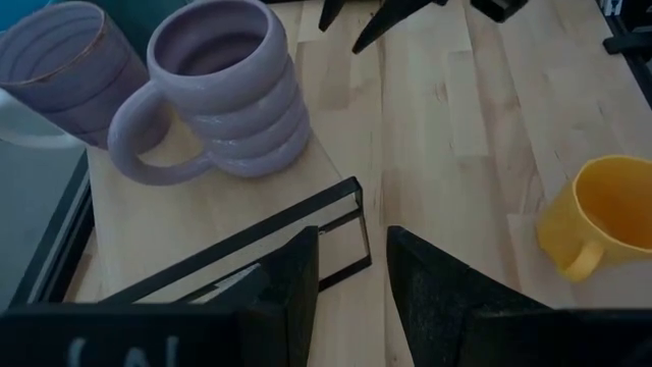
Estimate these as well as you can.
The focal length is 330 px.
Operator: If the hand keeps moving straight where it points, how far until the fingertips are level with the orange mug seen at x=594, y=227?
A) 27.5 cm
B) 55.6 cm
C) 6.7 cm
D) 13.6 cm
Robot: D)
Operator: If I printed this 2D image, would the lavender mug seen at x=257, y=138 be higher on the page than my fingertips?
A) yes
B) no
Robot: A)
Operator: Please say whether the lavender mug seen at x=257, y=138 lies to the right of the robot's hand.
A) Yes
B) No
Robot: B)
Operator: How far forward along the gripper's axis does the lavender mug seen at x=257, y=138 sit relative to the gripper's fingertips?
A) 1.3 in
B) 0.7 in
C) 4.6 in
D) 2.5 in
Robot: C)
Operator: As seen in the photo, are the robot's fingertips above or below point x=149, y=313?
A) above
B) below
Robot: A)
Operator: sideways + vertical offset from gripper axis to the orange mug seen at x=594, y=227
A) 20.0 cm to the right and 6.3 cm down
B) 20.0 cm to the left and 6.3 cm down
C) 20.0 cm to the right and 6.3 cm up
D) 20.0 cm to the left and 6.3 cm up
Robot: A)
